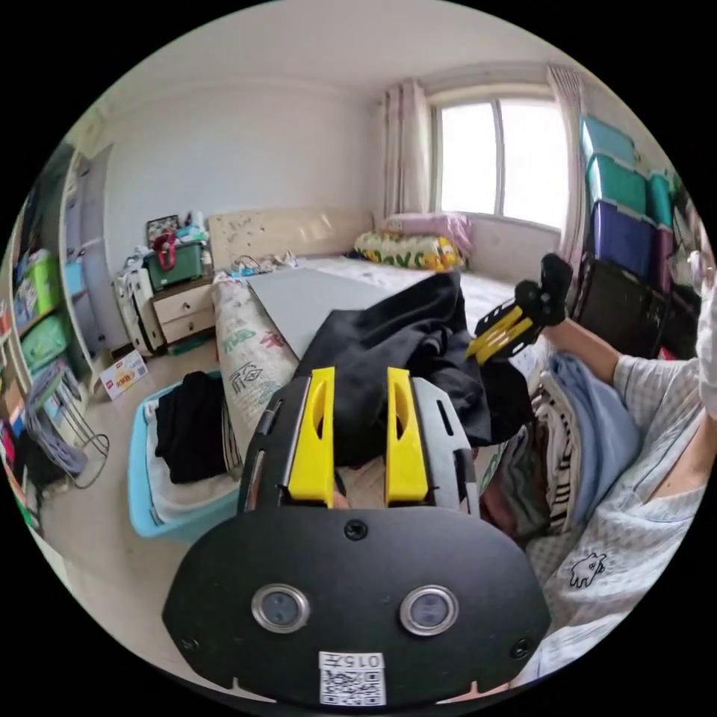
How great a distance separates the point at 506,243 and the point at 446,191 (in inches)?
49.40

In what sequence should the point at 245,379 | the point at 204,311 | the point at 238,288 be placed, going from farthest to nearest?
1. the point at 204,311
2. the point at 238,288
3. the point at 245,379

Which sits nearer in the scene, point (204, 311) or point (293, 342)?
point (293, 342)

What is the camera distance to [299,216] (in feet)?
7.67

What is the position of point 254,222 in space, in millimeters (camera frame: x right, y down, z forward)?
(-1349, -1780, 2025)

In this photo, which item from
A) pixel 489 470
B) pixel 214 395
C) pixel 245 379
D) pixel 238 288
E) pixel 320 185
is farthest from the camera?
pixel 320 185

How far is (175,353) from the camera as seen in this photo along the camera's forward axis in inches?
61.89

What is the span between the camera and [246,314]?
2.479 feet

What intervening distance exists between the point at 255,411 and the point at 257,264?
6.870 ft

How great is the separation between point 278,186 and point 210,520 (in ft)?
10.70

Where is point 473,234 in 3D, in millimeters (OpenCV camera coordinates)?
(1246, -1492, 1899)

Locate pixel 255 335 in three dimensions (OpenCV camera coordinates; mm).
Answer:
(-313, -88, 560)

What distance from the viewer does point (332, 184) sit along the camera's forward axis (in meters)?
2.36

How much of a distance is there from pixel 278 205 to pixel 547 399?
3193mm

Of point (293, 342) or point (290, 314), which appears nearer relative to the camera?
point (293, 342)

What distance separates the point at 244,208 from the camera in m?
1.89

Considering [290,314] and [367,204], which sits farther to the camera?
[367,204]

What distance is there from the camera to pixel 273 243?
89.31 inches

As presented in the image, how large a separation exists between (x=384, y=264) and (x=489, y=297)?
135.9 centimetres

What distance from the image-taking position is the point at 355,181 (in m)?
2.50

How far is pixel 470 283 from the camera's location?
1.36 m

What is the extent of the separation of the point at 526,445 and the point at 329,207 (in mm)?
3397

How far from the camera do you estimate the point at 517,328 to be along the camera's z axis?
282 millimetres
